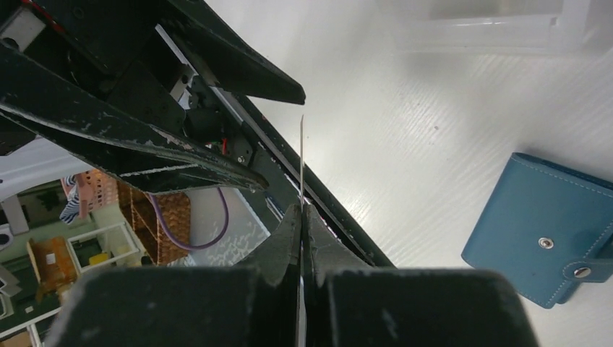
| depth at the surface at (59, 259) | 3984 millimetres |
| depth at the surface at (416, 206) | 319 millimetres |
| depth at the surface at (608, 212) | 203 millimetres |
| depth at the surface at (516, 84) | 234 millimetres |
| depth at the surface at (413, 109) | 296 millimetres |
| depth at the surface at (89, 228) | 4465 millimetres |
